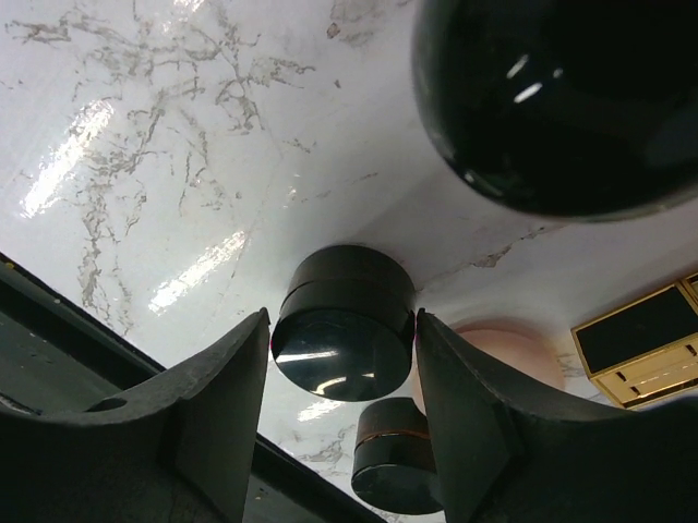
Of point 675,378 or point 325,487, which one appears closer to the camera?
point 675,378

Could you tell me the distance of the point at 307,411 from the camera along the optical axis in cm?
21.1

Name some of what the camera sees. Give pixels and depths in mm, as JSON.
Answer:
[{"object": "round black jar", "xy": [344, 327], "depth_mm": 129}]

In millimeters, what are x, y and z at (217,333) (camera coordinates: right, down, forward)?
(-56, 31, 185)

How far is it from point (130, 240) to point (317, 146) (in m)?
0.084

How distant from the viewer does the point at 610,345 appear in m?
0.139

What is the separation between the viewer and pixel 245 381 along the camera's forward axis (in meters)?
0.115

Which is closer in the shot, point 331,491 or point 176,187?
point 176,187

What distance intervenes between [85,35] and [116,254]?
7.9 centimetres

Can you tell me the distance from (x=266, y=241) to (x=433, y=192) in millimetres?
60

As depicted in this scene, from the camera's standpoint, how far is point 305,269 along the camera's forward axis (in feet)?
0.479

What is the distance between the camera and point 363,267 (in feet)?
0.455

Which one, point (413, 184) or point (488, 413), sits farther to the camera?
point (413, 184)

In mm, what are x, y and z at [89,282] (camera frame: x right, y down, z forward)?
(-108, 8, 177)

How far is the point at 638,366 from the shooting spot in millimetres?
132

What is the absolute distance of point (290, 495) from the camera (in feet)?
0.884

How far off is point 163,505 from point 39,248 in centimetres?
14.6

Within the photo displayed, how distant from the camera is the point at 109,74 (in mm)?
122
